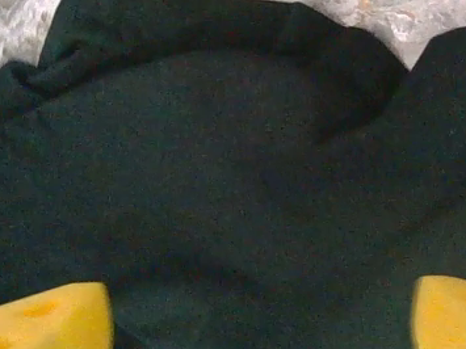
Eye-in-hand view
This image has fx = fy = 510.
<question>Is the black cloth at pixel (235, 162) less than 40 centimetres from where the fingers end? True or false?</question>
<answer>true</answer>
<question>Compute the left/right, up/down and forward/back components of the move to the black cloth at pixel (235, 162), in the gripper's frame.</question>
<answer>left: 1.2 centimetres, down: 7.1 centimetres and forward: 16.9 centimetres</answer>
